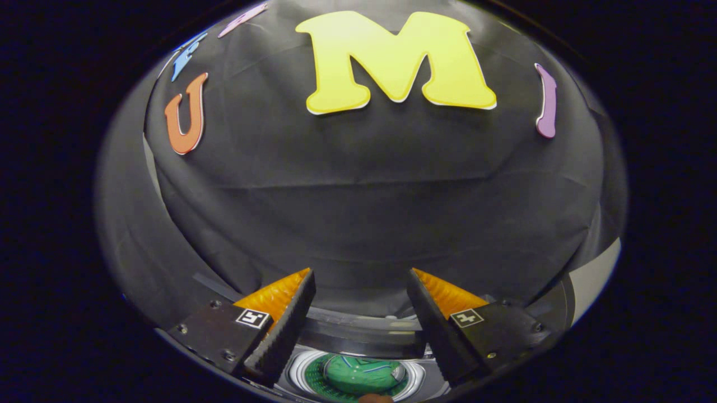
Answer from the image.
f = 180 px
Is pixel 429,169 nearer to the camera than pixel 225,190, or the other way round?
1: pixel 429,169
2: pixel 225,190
1: pixel 429,169
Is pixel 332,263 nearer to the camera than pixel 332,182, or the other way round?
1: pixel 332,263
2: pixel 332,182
2: pixel 332,182
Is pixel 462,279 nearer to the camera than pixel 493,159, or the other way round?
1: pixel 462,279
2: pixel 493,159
2: pixel 493,159
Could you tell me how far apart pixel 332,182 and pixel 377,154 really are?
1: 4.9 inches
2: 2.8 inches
1: 4.9 inches
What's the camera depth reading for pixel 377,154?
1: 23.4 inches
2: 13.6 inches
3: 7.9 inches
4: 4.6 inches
2: 13.6 inches
